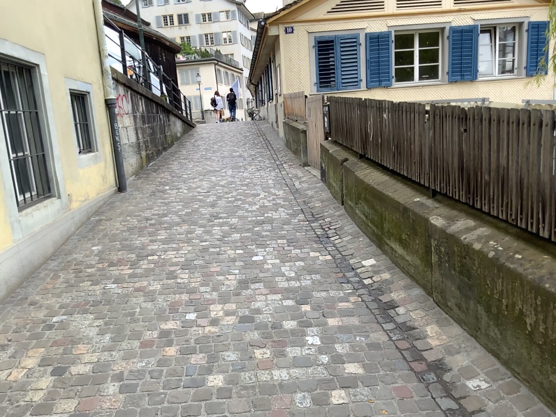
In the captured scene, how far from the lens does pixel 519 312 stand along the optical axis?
2.11 metres

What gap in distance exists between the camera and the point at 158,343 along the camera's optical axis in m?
2.74

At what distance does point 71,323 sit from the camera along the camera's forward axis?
9.85 feet

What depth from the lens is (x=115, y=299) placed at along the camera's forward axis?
3346 millimetres

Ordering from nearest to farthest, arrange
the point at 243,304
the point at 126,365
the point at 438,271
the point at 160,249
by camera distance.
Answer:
1. the point at 126,365
2. the point at 438,271
3. the point at 243,304
4. the point at 160,249

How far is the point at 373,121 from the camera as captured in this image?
4383 mm

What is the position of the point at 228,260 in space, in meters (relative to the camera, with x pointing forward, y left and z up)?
(4.07, 0.40, -0.46)

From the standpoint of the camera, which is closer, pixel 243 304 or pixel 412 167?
pixel 243 304

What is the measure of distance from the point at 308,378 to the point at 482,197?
4.49ft

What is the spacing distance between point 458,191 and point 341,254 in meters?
1.46

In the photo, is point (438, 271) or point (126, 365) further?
point (438, 271)

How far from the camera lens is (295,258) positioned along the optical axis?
13.3ft

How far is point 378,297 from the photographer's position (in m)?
3.20

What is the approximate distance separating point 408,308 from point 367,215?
1460 mm

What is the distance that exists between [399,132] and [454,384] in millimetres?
2057

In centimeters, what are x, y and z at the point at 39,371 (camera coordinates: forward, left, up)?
(249, 126, -88)

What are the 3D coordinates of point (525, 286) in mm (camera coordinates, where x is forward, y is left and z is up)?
(2051, -1122, -347)

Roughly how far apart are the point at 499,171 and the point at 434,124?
0.77m

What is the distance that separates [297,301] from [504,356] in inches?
53.4

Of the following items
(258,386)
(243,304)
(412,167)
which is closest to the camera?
(258,386)

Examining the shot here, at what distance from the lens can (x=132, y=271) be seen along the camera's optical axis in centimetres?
390

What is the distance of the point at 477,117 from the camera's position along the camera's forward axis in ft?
8.32
